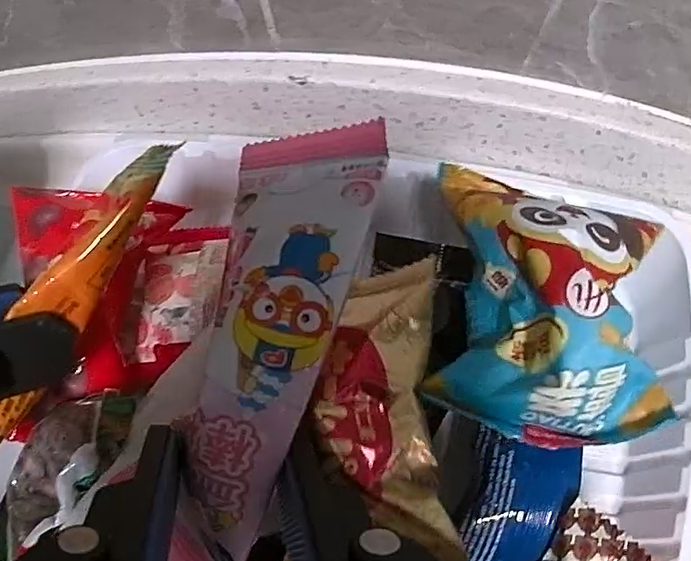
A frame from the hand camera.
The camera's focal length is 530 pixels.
From the camera's point of view, which is nearer: pixel (71, 332) or pixel (404, 71)? pixel (71, 332)
Please determine how far apart pixel (28, 12) and pixel (595, 163) are. 26.6 centimetres
From the camera, how far is pixel (595, 163)? 20.0 centimetres
Camera-to-pixel (22, 197) range? 18.1 centimetres
distance camera pixel (28, 12) 19.5 centimetres
How far is pixel (311, 96) from where the picture was taken? 20.8 centimetres
Let me know the depth of pixel (153, 31). 20.4 centimetres
